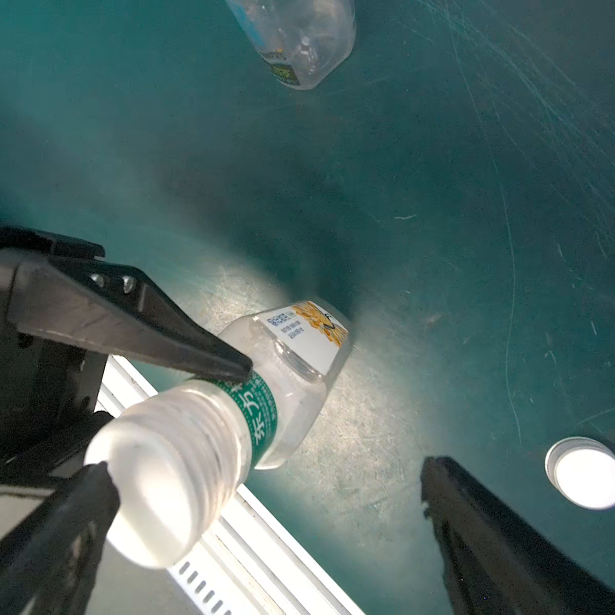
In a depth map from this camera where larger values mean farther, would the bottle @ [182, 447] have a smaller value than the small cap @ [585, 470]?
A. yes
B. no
A.
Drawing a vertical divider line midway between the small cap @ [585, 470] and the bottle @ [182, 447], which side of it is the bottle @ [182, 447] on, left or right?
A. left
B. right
A.
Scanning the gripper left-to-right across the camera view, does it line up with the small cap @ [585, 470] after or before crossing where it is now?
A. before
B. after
B.
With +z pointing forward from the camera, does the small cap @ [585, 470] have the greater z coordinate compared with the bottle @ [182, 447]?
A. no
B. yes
B.
